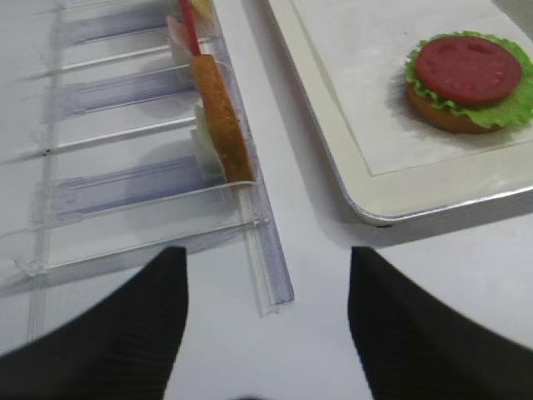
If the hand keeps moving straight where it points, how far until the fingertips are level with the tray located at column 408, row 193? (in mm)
About 187 millimeters.
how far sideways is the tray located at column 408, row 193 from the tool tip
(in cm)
Right 11.0 centimeters.
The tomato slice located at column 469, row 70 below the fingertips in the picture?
No.
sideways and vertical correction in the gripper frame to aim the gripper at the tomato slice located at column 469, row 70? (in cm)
Right 17.1 centimeters; up 3.1 centimeters.
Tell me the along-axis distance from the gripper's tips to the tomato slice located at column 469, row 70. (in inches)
About 9.9 inches.
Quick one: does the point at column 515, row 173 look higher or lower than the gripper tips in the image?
Higher.
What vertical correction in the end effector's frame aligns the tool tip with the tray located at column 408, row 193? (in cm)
Down 5.4 centimeters.
